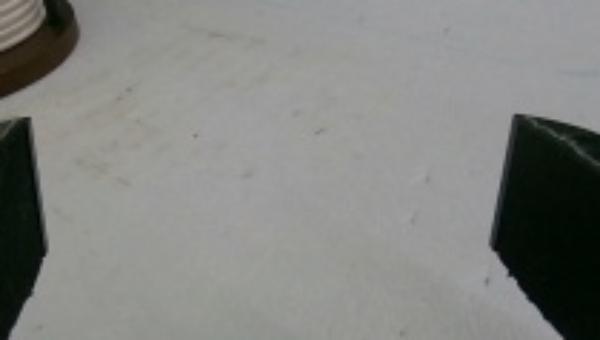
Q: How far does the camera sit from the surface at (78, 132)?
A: Its depth is about 22.9 centimetres.
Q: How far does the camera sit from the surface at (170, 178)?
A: Its depth is about 20.4 centimetres.
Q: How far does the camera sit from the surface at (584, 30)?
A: Its depth is about 26.3 centimetres.
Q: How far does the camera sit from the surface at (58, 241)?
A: Its depth is about 18.2 centimetres.
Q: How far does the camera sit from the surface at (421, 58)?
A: Its depth is about 25.4 centimetres.
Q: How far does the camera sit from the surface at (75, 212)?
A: Its depth is about 19.2 centimetres.
